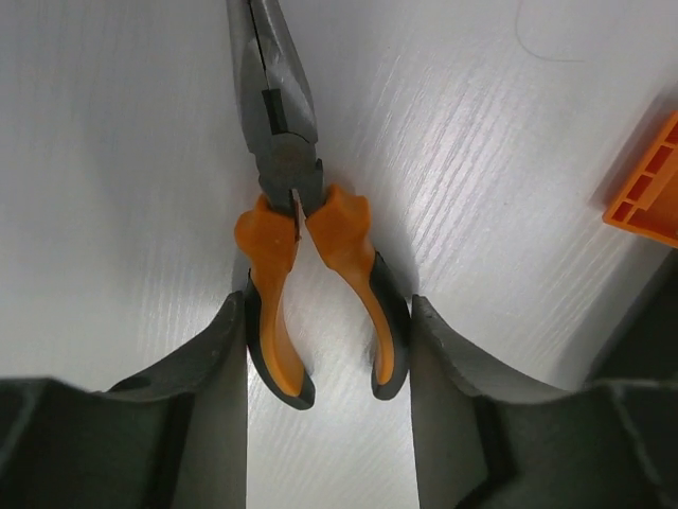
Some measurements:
Answer this for the image: pixel (141, 155) closer to the camera than pixel (17, 358)?
a. No
b. Yes
b
How far apart, point to point, are pixel (137, 258) and pixel (141, 155)?
a. 2 cm
b. 4 cm
c. 1 cm
d. 7 cm
b
Need the closer of pixel (105, 292) and pixel (313, 207) to the camera.
a. pixel (105, 292)
b. pixel (313, 207)
b
Can you tell how far pixel (137, 258) is from the camera?
a. 14 cm
b. 29 cm
a
